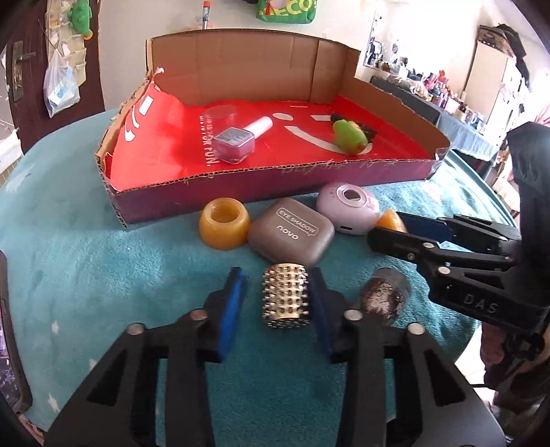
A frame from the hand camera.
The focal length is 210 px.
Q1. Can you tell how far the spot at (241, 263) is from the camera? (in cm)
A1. Approximately 13.2 centimetres

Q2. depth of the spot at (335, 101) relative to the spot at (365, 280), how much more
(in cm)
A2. Approximately 24.4 centimetres

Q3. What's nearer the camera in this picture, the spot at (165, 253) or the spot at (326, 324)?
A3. The spot at (326, 324)

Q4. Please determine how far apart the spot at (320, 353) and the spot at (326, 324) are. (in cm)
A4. Approximately 3.9 centimetres

